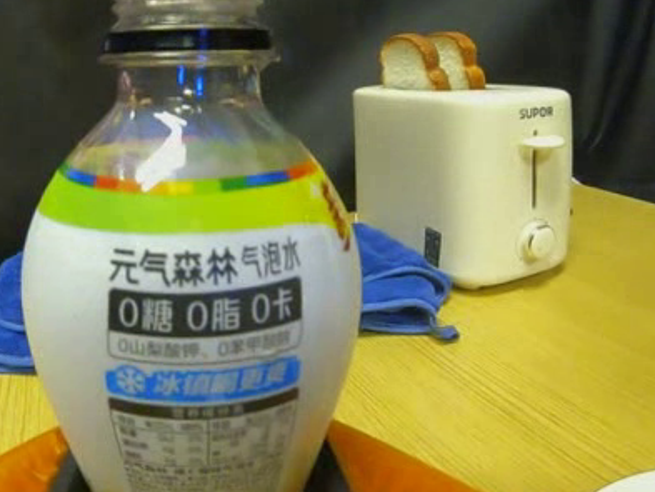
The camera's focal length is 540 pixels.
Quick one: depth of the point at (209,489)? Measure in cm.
9.1 cm

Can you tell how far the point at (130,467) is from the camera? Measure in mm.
87 mm

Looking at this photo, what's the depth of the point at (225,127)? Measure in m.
0.084 m

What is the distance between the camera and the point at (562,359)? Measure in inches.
11.4 in

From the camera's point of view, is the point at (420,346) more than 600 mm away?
no

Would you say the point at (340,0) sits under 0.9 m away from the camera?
yes

